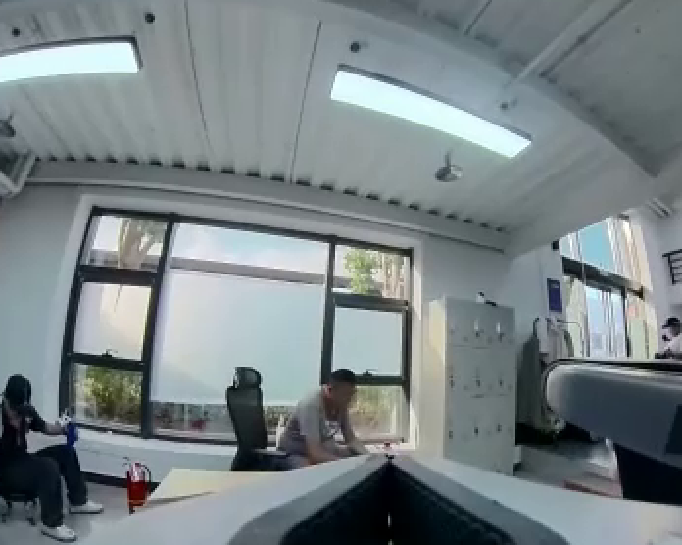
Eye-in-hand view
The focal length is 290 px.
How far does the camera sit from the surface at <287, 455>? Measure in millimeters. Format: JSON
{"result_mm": 1603}
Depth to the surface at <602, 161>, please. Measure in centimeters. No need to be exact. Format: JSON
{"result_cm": 180}
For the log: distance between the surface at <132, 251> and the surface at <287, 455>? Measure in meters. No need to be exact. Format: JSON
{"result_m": 2.46}
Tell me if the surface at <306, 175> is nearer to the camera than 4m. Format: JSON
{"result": true}
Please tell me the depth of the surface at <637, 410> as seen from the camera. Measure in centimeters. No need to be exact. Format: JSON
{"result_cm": 6}
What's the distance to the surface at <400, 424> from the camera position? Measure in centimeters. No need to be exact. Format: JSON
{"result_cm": 279}
